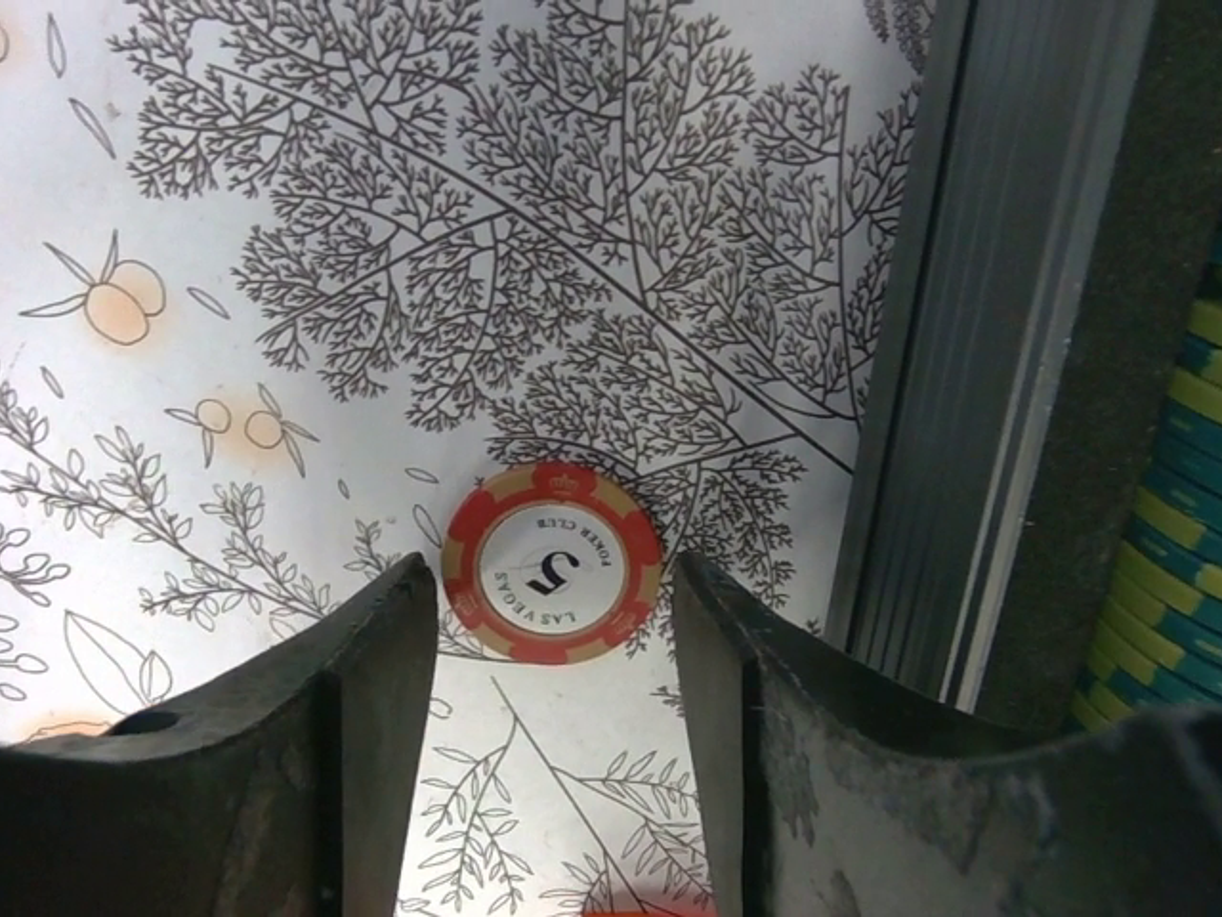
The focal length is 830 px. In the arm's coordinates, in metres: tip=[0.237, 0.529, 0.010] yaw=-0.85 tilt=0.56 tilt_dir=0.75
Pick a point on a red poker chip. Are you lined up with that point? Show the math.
Red poker chip: pixel (552, 549)
Where the gripper would land: (553, 566)
Error right in the picture ≈ 0.000 m
Error up in the picture ≈ 0.004 m
Picture right, in the arm's axes = (cos(yaw), sin(yaw)) = (cos(-0.85), sin(-0.85)) = (0.660, -0.751)
Picture up, in the arm's axes = (-sin(yaw), cos(yaw)) = (0.751, 0.660)
Move = error right × picture right + error up × picture up = 0.000 × (0.660, -0.751) + 0.004 × (0.751, 0.660) = (0.003, 0.003) m
Target = tip + move = (0.237, 0.529) + (0.003, 0.003) = (0.240, 0.532) m
Distance to move = √(0.003² + 0.003²) = 0.004 m
Lined up (within 0.02 m)? 0.004 < 0.02, so yes
